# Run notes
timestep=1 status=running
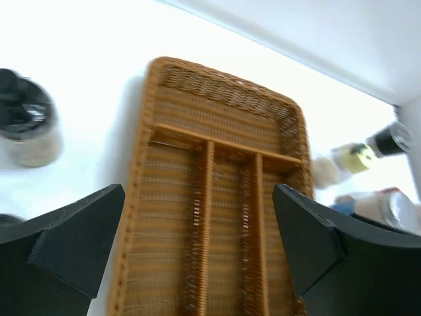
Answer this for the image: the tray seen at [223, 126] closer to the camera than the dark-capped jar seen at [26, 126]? no
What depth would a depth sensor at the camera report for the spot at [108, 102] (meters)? About 0.391 m.
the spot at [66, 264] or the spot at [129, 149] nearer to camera The spot at [66, 264].
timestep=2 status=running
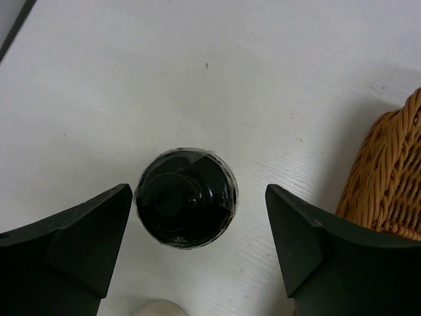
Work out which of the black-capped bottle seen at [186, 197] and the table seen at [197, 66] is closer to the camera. Looks like the black-capped bottle.
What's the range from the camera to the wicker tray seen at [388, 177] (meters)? The depth is 0.183 m.
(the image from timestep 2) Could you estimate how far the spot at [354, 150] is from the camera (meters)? Close to 0.246 m.
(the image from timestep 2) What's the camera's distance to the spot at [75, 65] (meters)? Roughly 0.268 m.
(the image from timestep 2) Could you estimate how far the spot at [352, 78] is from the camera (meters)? I'd say 0.254 m.
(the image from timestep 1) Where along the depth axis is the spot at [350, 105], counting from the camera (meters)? Depth: 0.663 m.
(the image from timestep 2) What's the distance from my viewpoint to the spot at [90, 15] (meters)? Approximately 0.274 m.
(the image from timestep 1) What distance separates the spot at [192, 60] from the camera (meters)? The depth is 0.490 m.
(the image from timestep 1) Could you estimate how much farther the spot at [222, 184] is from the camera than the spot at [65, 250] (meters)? I'd say 0.324 m.
